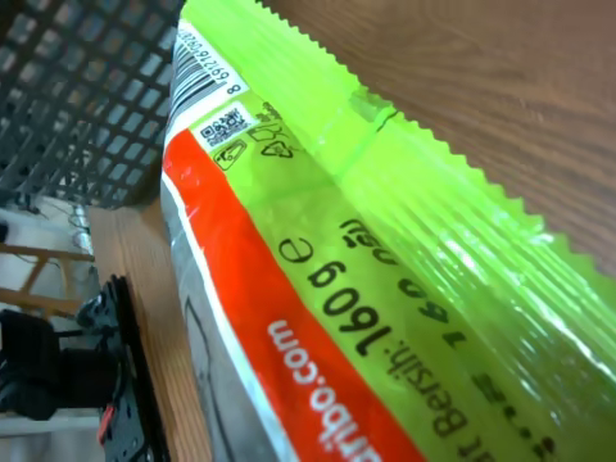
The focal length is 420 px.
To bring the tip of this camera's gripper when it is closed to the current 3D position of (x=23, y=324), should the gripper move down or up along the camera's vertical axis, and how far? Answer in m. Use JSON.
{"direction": "down", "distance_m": 0.055}

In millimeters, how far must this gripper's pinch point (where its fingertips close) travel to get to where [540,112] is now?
293

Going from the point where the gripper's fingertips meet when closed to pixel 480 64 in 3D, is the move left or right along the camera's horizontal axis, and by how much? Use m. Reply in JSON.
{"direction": "right", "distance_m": 0.144}

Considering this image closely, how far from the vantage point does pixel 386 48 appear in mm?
414

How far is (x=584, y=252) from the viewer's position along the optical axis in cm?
25.8

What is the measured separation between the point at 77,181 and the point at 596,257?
1.803ft

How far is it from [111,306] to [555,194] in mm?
499

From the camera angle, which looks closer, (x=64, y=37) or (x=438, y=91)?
(x=438, y=91)

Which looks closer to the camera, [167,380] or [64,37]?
[64,37]

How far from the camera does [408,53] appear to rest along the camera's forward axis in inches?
15.53

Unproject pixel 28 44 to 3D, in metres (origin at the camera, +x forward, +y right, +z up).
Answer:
(0.391, -0.264, 0.177)

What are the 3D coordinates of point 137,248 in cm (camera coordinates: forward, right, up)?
(59.2, -24.1, -2.5)

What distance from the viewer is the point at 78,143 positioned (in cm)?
49.0

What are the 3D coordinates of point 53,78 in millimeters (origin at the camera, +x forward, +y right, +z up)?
(426, -262, 157)

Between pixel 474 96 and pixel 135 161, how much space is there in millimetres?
416

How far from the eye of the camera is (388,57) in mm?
409

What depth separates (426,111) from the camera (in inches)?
14.25

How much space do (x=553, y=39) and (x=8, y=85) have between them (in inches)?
19.44

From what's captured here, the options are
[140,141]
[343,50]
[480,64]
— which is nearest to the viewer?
[480,64]

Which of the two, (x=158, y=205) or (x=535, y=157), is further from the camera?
(x=158, y=205)

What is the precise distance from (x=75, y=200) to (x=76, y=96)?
0.510ft

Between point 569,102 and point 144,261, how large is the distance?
1.683 ft

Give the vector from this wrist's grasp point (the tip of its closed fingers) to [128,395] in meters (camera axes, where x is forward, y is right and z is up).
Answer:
(0.347, -0.191, -0.141)

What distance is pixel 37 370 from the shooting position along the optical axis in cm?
39.1

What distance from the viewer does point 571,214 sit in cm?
26.8

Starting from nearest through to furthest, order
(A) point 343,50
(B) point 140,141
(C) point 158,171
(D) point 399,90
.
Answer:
(D) point 399,90, (A) point 343,50, (B) point 140,141, (C) point 158,171

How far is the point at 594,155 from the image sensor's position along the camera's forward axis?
0.27m
